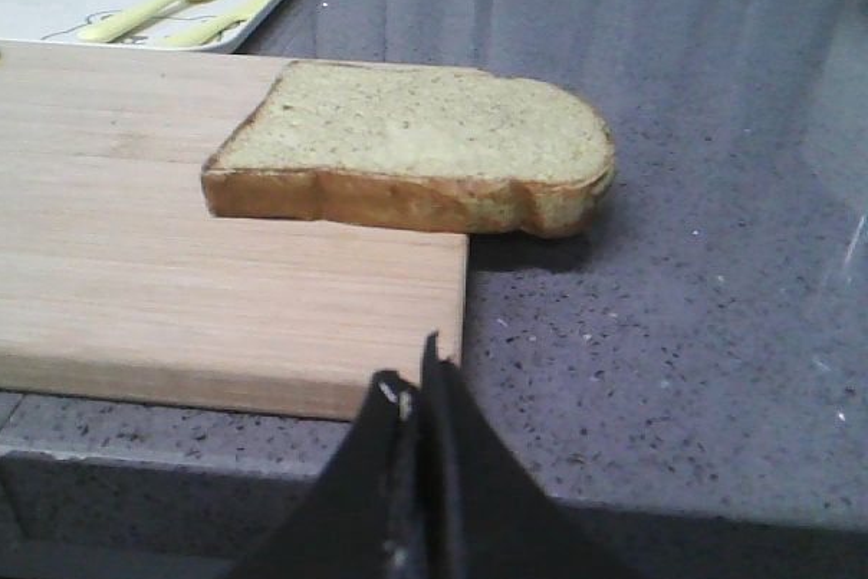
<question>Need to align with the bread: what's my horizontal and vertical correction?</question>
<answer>Left: 0.2 cm, then up: 0.7 cm</answer>
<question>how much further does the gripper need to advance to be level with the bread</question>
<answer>16.1 cm</answer>
